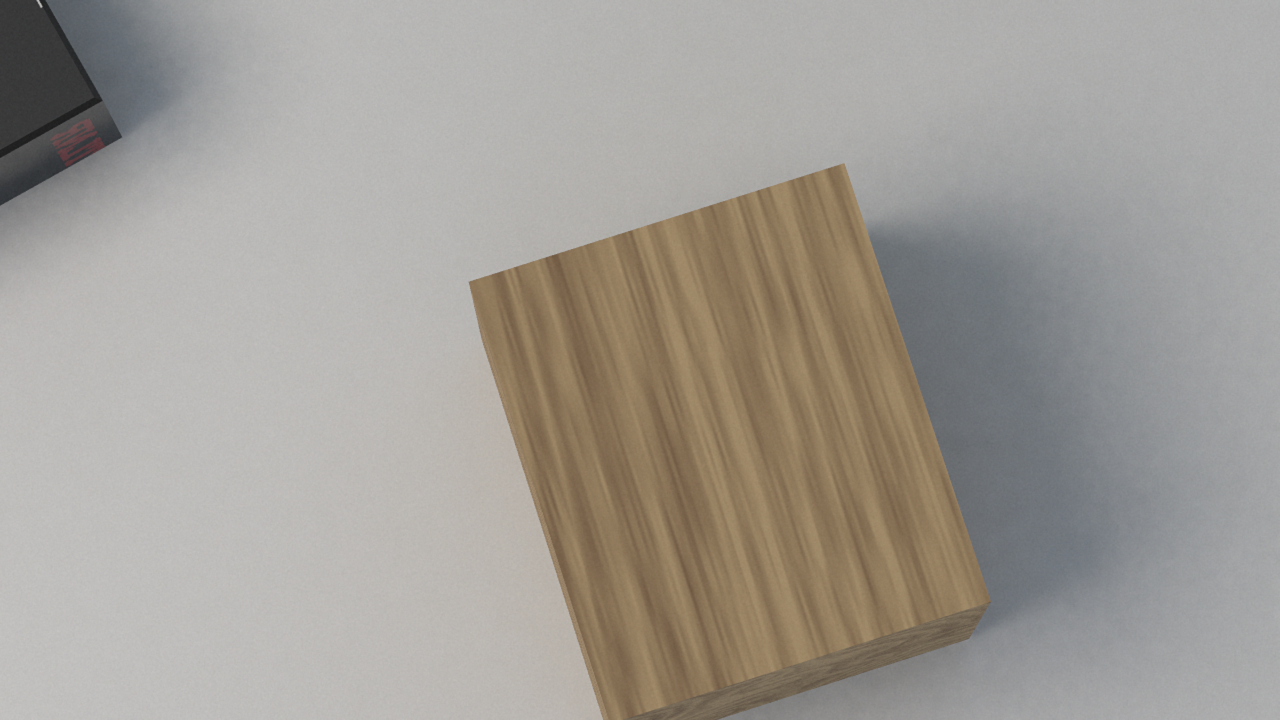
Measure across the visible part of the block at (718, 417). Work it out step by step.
Physical span ≈ 6.8 cm
Endpoints: (656, 222), (806, 690)
Span in pixels = √((806 − 656)² + (690 − 222)²) = 491 px
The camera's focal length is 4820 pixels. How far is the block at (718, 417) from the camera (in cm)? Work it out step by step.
Depth = focal length × physical span / span in pixels = 4820 × 6.8 / 491 = 66.8 cm
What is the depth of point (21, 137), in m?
0.644
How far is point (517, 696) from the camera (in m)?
0.657
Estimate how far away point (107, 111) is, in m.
0.652
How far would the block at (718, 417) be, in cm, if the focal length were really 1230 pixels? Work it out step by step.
Depth = focal length × physical span / span in pixels = 1230 × 6.8 / 491 = 17.0 cm
